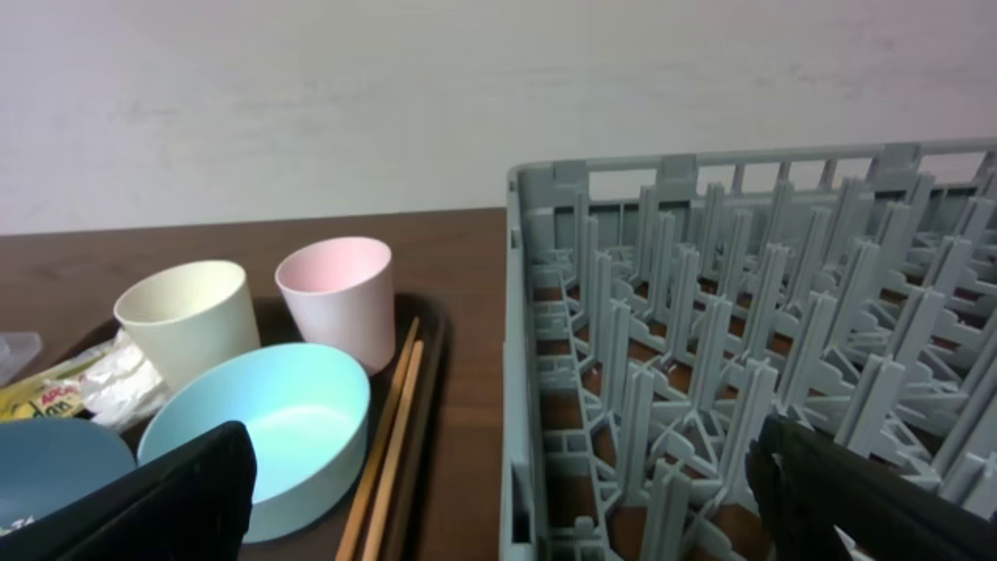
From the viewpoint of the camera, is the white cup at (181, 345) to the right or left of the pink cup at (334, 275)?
Left.

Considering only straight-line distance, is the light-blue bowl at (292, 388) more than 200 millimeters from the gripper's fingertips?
Yes.

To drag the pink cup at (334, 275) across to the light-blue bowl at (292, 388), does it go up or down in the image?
Down.

